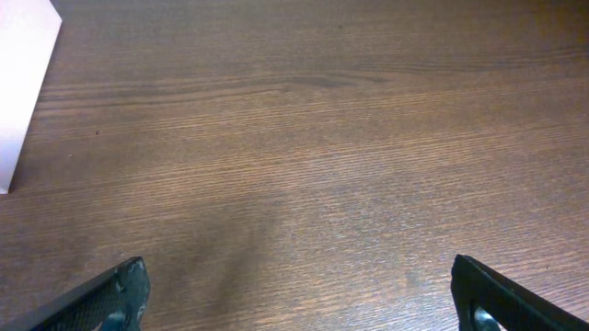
From where the picture was taken, the spot at pixel x=374, y=269 is about 20.1 cm away.
The camera's distance to the spot at pixel x=423, y=197 comes out to 23.3 cm.
The image puts the spot at pixel x=145, y=64 at a depth of 27.4 cm.
Of the spot at pixel x=97, y=40 and the spot at pixel x=18, y=154, the camera is farther from the spot at pixel x=97, y=40.
The image puts the spot at pixel x=207, y=154 at a depth of 23.4 cm.
The spot at pixel x=23, y=121 sits 22.2 cm from the camera.
